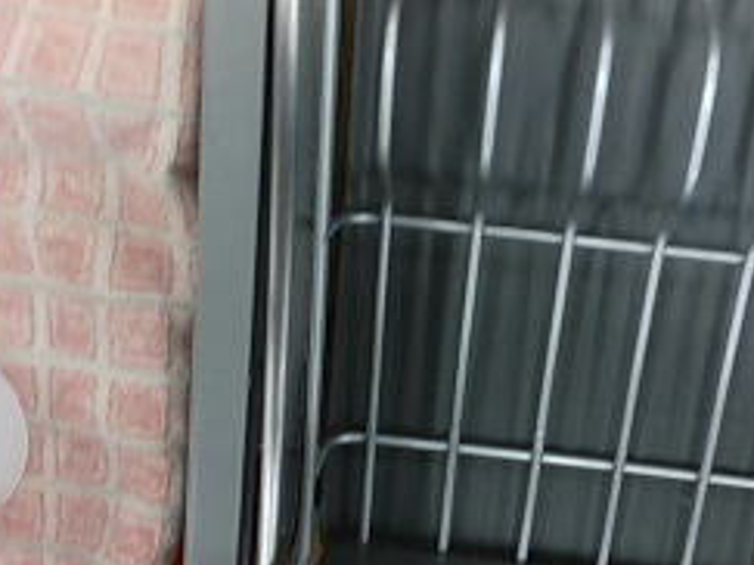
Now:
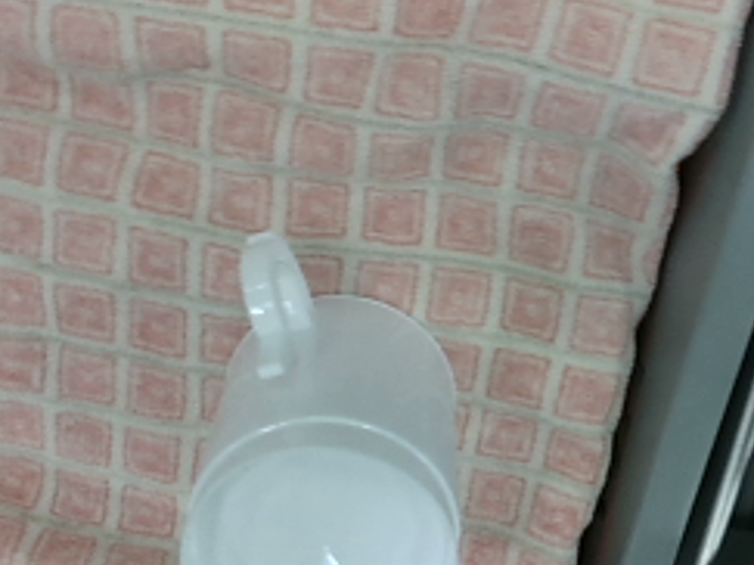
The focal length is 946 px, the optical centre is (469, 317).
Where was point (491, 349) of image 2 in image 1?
[45, 368]
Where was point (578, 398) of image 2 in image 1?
[129, 414]
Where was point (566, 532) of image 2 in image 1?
[141, 553]
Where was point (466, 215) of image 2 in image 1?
[1, 234]
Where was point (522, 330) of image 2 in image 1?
[69, 347]
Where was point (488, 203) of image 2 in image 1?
[15, 221]
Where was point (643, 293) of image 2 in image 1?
[187, 302]
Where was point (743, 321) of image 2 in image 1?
[235, 321]
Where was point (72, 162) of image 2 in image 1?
out of view
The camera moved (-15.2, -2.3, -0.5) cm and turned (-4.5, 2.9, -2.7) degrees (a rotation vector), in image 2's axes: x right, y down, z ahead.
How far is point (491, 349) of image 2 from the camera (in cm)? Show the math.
Same point in image 1: (45, 368)
Lens distortion: small
With the camera's turn undone = (45, 368) rotated by (4.5, -2.9, 2.7) degrees = (-14, 272)
Parallax in x = -14 - 491 = -505 px
Pixels from centre = -14 - 469 = -483 px
Depth = (focal length * move right - pixels from centre * move ahead) / parallax = (946 * (-15.2) - (-483) * (-0.5)) / (-505) = (-14379.2 - 241.5) / (-505) = -14620.7 / (-505) = 29.0 cm
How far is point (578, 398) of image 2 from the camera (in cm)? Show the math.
Same point in image 1: (129, 414)
Lens distortion: small
With the camera's turn undone = (129, 414) rotated by (4.5, -2.9, 2.7) degrees = (73, 323)
Parallax in x = 73 - 578 = -505 px
Pixels from centre = 73 - 469 = -396 px
Depth = (focal length * move right - pixels from centre * move ahead) / parallax = (946 * (-15.2) - (-396) * (-0.5)) / (-505) = (-14379.2 - 198) / (-505) = -14577.2 / (-505) = 28.9 cm
